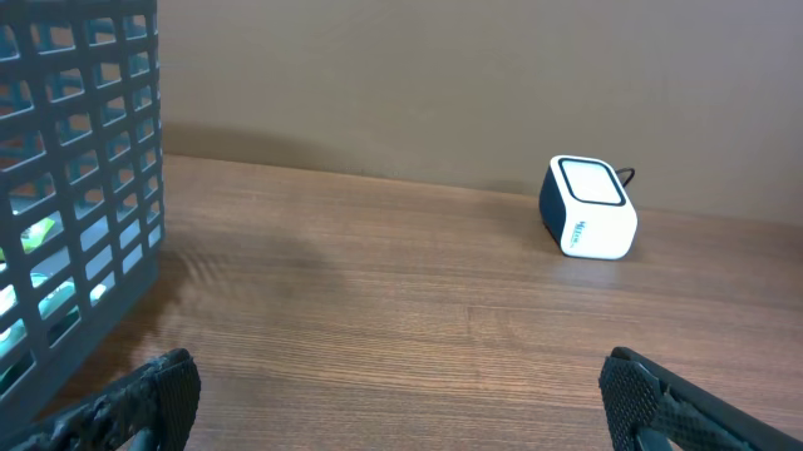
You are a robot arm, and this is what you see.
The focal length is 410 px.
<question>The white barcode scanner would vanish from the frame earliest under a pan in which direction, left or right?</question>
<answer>Left.</answer>
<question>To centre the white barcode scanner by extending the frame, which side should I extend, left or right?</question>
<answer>Right.</answer>
